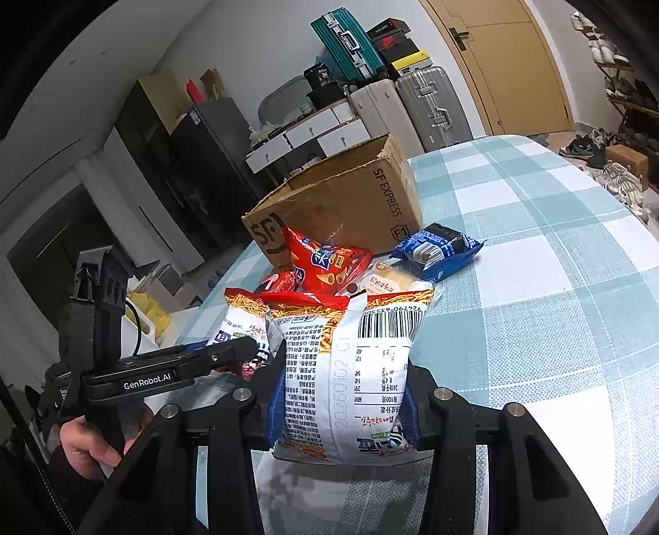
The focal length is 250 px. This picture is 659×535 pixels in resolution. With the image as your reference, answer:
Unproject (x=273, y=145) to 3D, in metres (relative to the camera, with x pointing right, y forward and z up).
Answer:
(-0.611, 1.969, 1.262)

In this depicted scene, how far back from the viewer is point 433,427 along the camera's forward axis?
0.214ft

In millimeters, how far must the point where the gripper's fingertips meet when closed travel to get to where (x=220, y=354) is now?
115

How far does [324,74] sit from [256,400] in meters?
2.232

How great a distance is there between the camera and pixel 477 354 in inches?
6.05

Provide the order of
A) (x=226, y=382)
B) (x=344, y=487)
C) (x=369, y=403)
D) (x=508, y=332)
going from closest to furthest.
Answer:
(x=369, y=403)
(x=344, y=487)
(x=508, y=332)
(x=226, y=382)

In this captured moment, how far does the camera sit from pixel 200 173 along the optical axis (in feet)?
7.098

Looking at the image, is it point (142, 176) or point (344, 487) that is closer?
point (344, 487)

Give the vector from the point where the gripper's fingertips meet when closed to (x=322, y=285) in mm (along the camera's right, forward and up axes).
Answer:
(-21, 136, 37)

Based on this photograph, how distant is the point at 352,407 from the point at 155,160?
10.981 ft

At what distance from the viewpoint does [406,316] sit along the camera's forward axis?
4.19 inches

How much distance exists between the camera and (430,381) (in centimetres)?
8.6

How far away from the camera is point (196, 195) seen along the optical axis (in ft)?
7.841

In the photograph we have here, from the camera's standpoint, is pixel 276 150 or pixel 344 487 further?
pixel 276 150

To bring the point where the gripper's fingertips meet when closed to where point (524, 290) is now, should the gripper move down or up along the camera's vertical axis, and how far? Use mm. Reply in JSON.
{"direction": "up", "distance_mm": 32}

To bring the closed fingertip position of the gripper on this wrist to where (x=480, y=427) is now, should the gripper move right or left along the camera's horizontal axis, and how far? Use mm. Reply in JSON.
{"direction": "right", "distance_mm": 44}

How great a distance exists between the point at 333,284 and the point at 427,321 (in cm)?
10.9

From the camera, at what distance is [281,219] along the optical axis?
0.305 m

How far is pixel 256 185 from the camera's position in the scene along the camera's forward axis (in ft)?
7.474

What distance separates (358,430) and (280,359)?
0.043m

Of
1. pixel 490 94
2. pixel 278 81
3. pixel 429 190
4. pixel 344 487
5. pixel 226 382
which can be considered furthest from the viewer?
pixel 278 81

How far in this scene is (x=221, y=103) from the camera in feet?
6.256

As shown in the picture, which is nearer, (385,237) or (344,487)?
(344,487)

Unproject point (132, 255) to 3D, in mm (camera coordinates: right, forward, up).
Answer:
(-3014, 2716, 430)

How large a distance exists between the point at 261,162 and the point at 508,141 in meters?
2.154

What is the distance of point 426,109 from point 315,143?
3.459 feet

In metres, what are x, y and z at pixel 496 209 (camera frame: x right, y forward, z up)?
(0.192, 0.261, 0.094)
